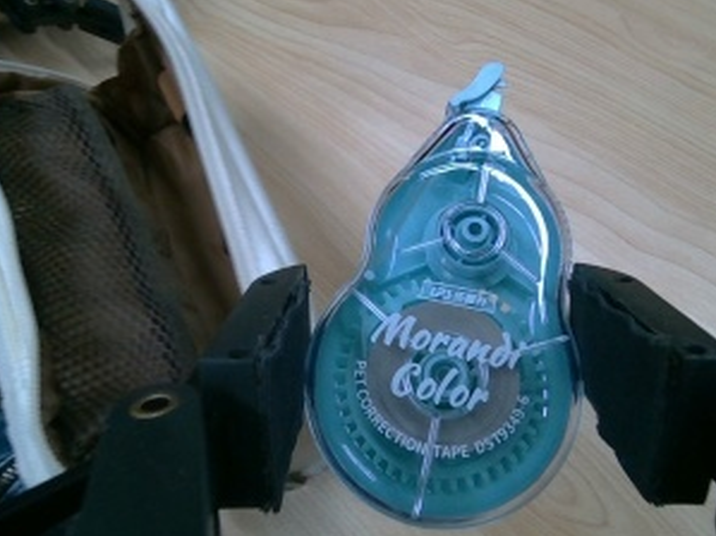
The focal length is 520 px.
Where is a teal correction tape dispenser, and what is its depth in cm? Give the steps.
Pixel: (446, 384)
Opposite edges: (334, 305), (565, 287)
Apparent span = sqrt((565 - 334)^2 + (305 - 287)^2) = 232 px
Real span ≈ 4.1 cm
Distance from the camera = focal length * real span / apparent span = 520 * 4.1 / 232 = 9.2 cm
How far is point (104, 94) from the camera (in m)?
0.265
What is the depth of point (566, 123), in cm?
28.6
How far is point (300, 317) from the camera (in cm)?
9.0
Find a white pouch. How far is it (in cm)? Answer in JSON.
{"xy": [245, 247], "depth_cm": 15.0}
